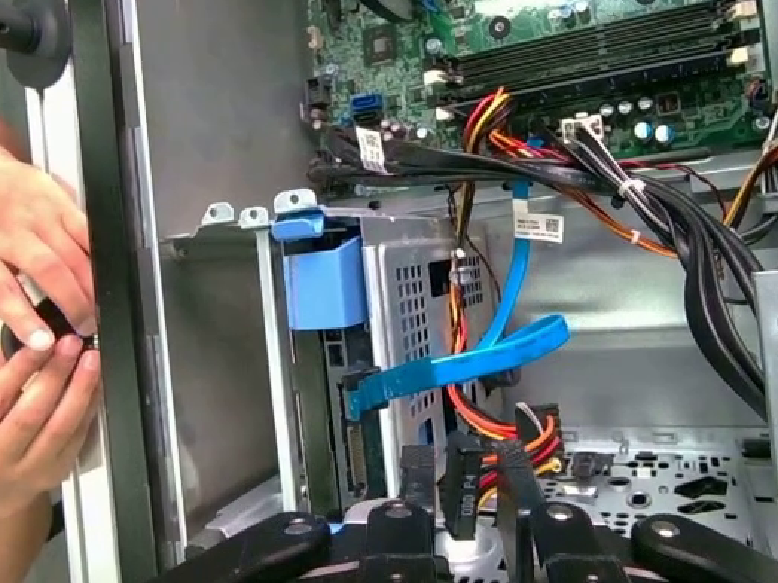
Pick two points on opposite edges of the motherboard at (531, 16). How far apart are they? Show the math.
Actual span ≈ 24.7 cm
Endpoints: (308, 16), (760, 16)
Span in pixels = 760 - 308 = 452 px
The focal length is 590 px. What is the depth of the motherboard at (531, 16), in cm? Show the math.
Depth = focal length · actual span / span in pixels = 590 · 24.7 / 452 = 32.2 cm
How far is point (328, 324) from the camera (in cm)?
19.9
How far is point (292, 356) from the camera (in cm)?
21.1
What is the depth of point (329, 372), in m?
0.20
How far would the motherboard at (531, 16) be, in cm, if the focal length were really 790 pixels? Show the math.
Depth = focal length · actual span / span in pixels = 790 · 24.7 / 452 = 43.2 cm
